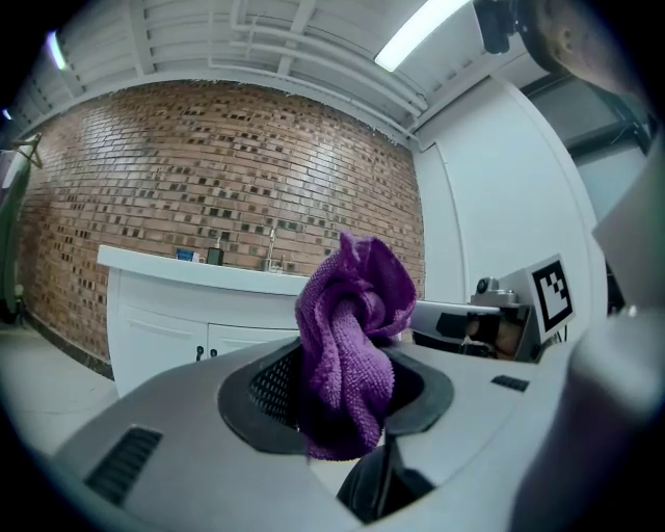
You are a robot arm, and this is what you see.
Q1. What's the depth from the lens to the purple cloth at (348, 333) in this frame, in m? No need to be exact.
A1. 0.08 m.

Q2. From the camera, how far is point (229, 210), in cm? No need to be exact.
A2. Roughly 76 cm.

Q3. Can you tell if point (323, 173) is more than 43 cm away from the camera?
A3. Yep.

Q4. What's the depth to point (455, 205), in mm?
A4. It's roughly 1141 mm from the lens.

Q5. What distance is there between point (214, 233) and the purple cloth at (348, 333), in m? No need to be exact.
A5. Roughly 0.93 m in a straight line.

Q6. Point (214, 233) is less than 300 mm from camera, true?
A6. Nope.

